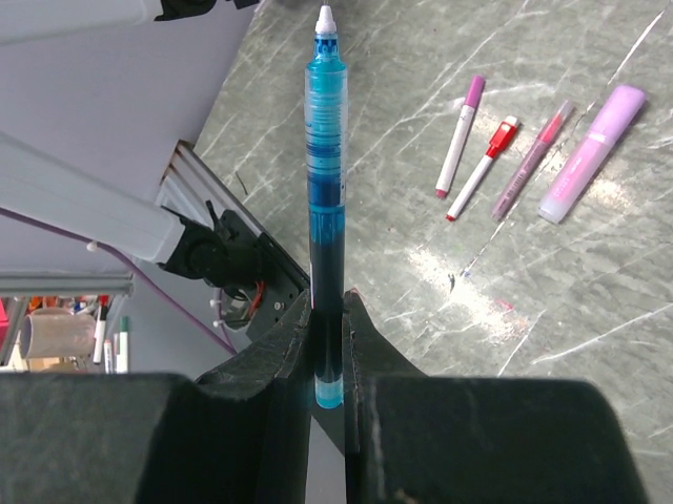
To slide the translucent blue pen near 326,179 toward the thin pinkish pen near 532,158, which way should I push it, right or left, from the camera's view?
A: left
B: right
B
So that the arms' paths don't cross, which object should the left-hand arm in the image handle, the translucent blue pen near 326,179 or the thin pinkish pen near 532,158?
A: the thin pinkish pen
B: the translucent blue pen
B
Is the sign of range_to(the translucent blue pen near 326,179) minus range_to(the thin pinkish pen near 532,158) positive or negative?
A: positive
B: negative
B
